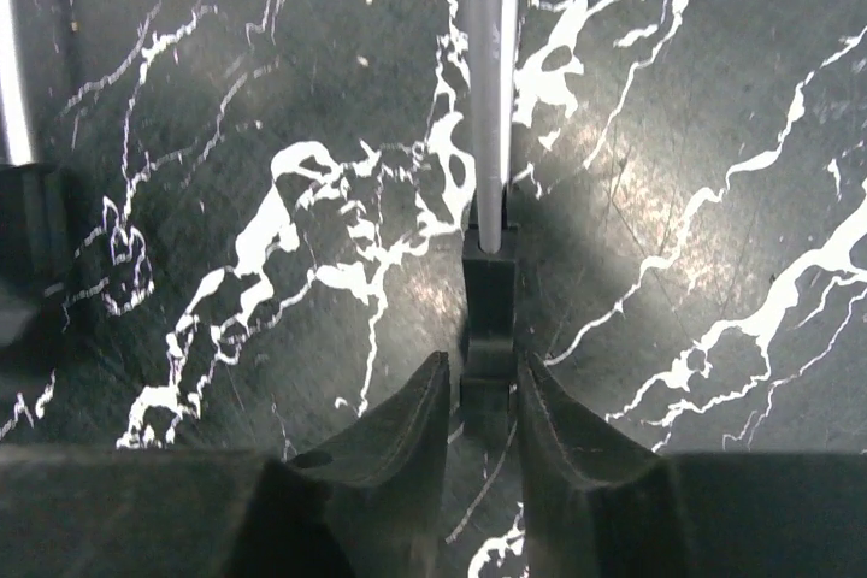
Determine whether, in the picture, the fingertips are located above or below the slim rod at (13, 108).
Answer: Below
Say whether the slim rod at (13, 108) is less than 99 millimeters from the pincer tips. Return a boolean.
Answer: False
